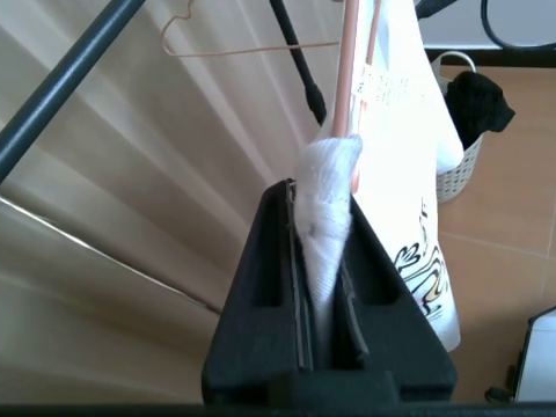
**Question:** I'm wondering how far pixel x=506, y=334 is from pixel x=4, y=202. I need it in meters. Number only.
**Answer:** 1.308

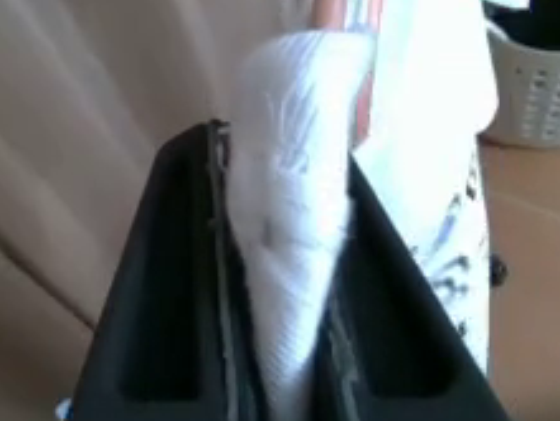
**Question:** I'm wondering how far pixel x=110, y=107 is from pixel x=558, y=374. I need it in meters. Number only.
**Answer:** 0.779

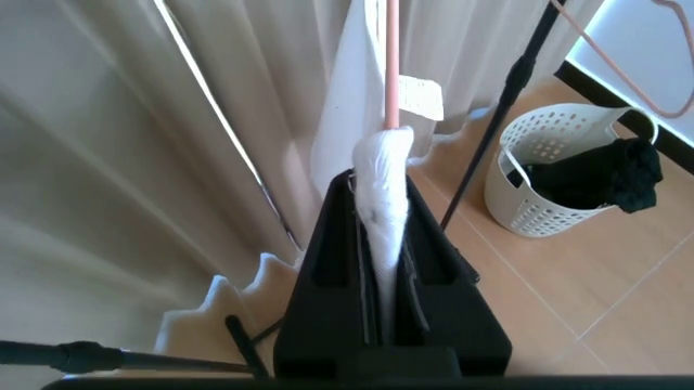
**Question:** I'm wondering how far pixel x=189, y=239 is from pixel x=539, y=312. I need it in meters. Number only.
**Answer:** 1.118

